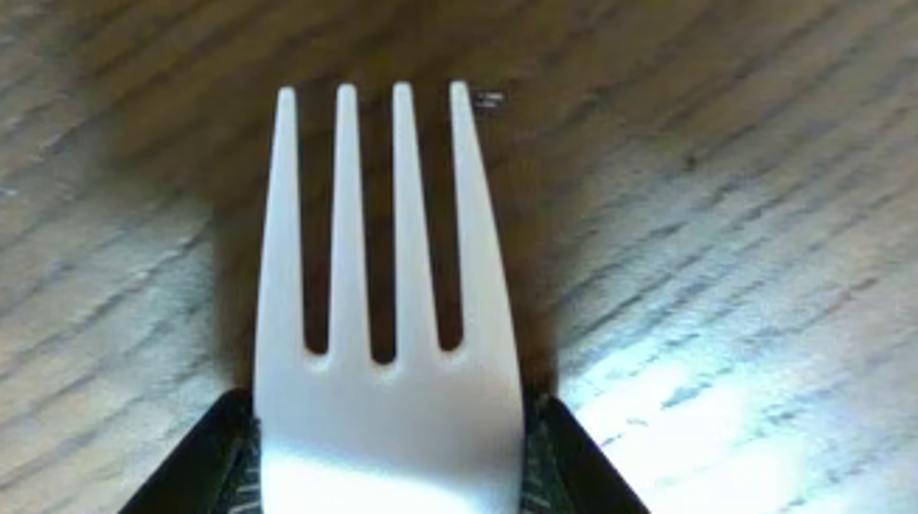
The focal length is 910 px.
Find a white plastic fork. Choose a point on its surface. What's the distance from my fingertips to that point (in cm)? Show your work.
Where the fingertips would meet: at (382, 465), depth ≈ 9.5 cm
White plastic fork: at (388, 439), depth ≈ 8.8 cm
Ahead = object depth − fingertip depth = 8.8 − 9.5 = -0.7 cm
Right of the fingertips ≈ 0.1 cm
Down from the fingertips ≈ -0.5 cm
Straight-line distance = √(ahead² + right² + down²) = √((-0.7)² + 0.1² + (-0.5)²) = 0.9 cm
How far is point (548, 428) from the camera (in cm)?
8.7
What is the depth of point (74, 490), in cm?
10.1
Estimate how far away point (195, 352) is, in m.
0.093
